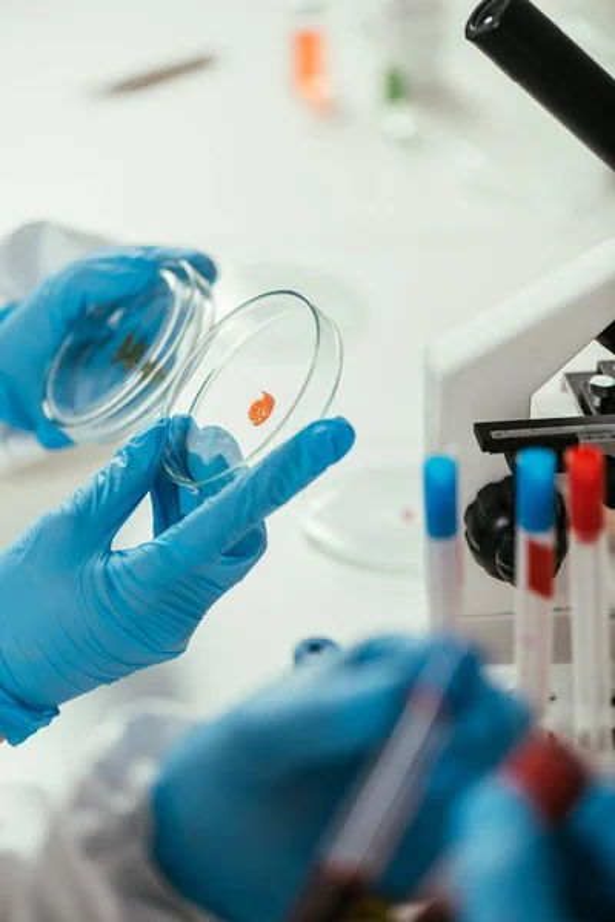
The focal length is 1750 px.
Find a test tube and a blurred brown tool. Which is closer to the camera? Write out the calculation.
Test tube: at (534, 575), depth ≈ 57.6 cm
Blurred brown tool: at (157, 76), depth ≈ 155.2 cm
Depths: 57.6 < 155.2
Closer to the camera: test tube
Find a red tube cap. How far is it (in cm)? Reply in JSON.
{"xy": [586, 492], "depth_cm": 55.6}
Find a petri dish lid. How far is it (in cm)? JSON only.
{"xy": [251, 388], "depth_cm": 72.2}
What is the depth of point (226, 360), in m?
0.748
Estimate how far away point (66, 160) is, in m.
1.393
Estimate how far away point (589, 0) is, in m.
1.392
